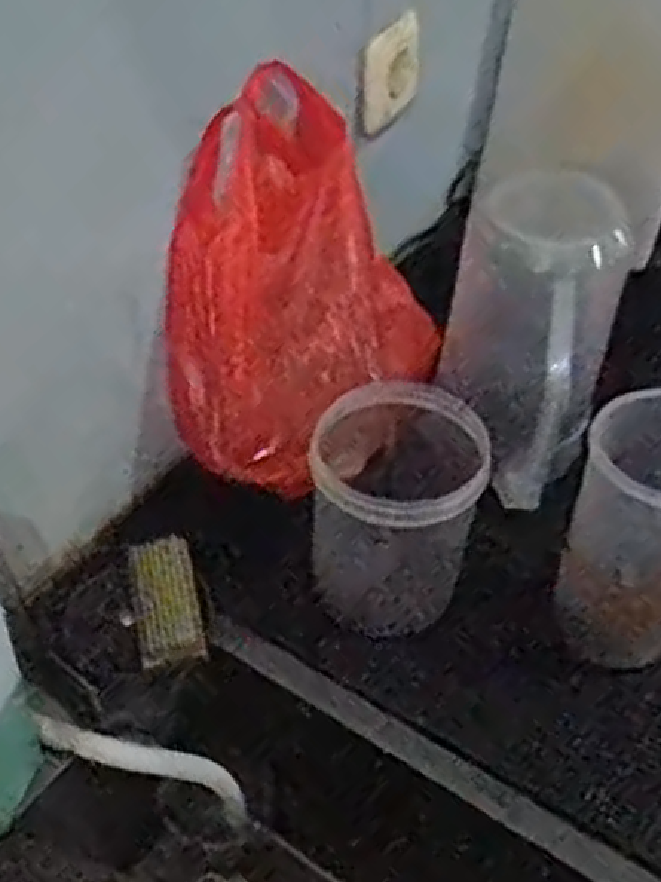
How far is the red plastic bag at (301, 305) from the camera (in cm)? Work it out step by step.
Endpoints: (285, 63), (288, 498)
True span ≈ 32.4 cm
Apparent span = √((288 − 285)² + (498 − 63)²) = 435 px
Focal length ≈ 1050 px
Depth = focal length × true span / apparent span = 1050 × 32.4 / 435 = 78.2 cm
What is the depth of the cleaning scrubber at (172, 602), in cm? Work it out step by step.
Endpoints: (156, 538), (176, 665)
True span ≈ 9.2 cm
Apparent span = √((176 − 156)² + (665 − 538)²) = 129 px
Depth = focal length × true span / apparent span = 1050 × 9.2 / 129 = 74.9 cm
